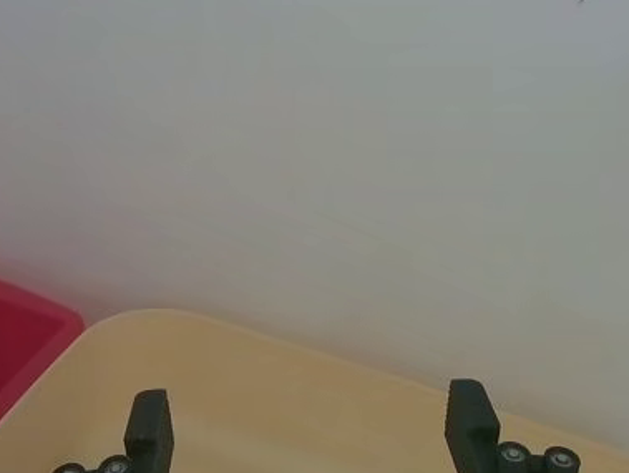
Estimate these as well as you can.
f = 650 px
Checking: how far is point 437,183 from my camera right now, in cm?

Roughly 31.7 centimeters from the viewpoint.

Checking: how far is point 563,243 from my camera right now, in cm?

Its depth is about 32.3 centimeters.

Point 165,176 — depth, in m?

Somewhere near 0.344 meters.

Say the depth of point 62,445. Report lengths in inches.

12.1 inches.

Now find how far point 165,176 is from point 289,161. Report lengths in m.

It's about 0.069 meters.

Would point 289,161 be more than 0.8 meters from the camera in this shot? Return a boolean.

false

